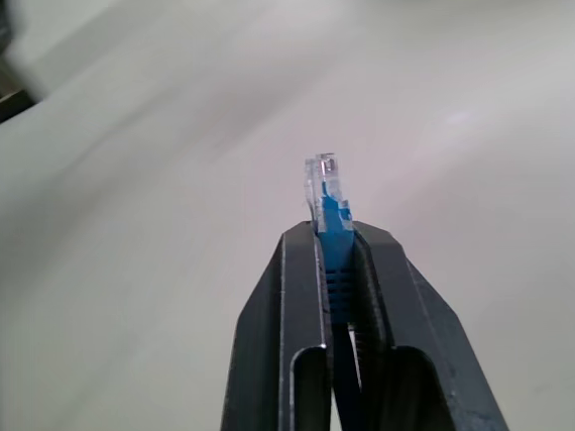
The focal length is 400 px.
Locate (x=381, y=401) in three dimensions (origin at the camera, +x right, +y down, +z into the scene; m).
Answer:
(0.015, 0.030, 0.063)

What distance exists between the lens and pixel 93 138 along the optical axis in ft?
0.939

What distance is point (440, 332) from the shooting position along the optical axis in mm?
62

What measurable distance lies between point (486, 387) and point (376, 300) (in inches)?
0.80

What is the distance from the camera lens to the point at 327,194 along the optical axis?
3.58 inches

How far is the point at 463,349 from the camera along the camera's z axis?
60mm

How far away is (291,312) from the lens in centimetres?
6.4

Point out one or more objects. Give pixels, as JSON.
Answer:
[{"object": "translucent plug", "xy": [323, 181]}]

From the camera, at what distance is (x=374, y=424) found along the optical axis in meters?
0.066

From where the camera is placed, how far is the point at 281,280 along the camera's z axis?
2.79 inches

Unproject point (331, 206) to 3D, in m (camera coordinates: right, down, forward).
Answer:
(0.010, -0.002, 0.088)

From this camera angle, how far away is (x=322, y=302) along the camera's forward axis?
6.6cm

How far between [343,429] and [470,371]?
1.03 inches
